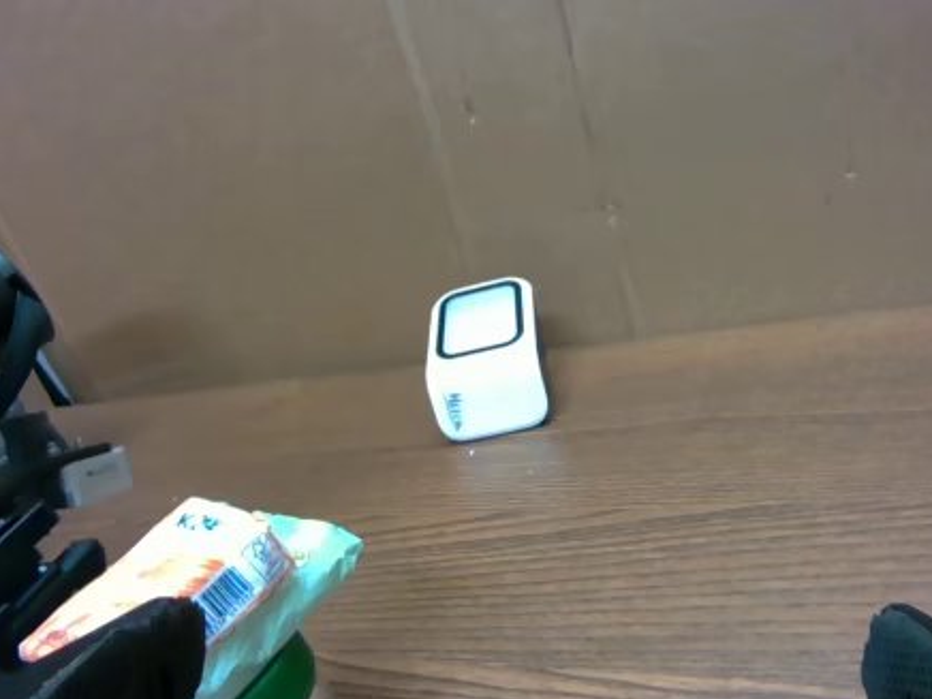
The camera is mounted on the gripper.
[INFO] the small white boxy scanner grasp width (m): 0.091
